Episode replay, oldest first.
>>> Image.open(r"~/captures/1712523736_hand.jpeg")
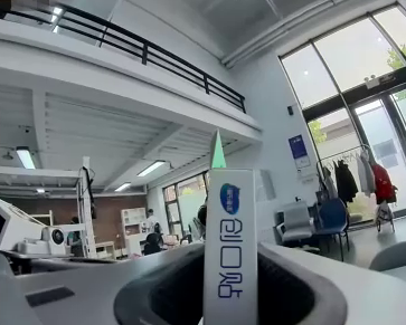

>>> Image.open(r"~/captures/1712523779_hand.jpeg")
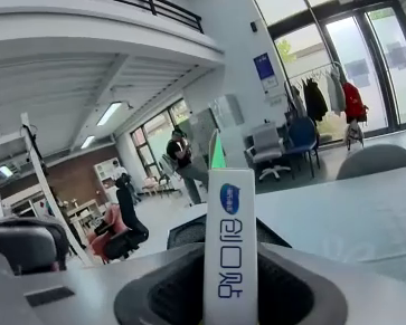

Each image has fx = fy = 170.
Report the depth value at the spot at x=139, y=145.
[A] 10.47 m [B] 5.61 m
[B] 5.61 m
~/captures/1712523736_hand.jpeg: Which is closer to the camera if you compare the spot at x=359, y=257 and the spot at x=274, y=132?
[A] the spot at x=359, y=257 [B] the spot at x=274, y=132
[A] the spot at x=359, y=257
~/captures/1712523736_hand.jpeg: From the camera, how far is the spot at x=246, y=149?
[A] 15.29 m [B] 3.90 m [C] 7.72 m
[B] 3.90 m
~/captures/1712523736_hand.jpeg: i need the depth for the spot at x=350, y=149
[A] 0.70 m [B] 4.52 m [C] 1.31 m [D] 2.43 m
[D] 2.43 m
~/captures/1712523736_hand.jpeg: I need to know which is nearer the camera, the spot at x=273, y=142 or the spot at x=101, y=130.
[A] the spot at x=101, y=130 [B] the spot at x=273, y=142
[A] the spot at x=101, y=130
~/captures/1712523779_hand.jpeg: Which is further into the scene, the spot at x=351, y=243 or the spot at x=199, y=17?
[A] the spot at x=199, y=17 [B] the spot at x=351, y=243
[A] the spot at x=199, y=17
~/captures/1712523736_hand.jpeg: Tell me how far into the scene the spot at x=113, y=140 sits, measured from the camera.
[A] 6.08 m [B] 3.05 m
[B] 3.05 m
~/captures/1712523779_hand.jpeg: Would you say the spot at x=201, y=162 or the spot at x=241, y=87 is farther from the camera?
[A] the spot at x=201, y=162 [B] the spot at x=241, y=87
[A] the spot at x=201, y=162
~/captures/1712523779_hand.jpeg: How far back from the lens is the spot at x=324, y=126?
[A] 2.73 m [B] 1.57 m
[A] 2.73 m
